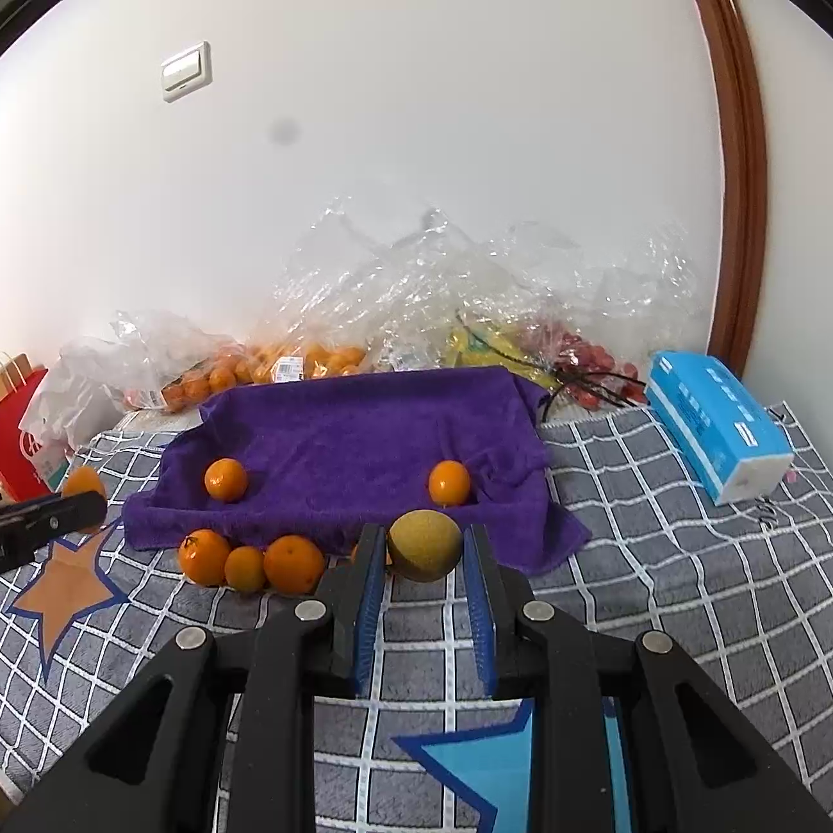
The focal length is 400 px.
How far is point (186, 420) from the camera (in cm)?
46.8
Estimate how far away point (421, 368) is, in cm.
44.4
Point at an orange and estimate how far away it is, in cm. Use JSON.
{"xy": [293, 562], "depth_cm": 24.3}
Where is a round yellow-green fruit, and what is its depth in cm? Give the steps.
Location: (425, 539)
Opposite edges: (425, 509), (425, 582)
Apparent span = 582 − 509 = 73 px
Real span ≈ 2.3 cm
Depth = focal length × real span ÷ apparent span = 400 × 2.3 ÷ 73 = 12.6 cm
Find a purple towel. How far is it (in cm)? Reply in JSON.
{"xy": [336, 455], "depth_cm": 37.3}
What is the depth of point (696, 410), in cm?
28.6
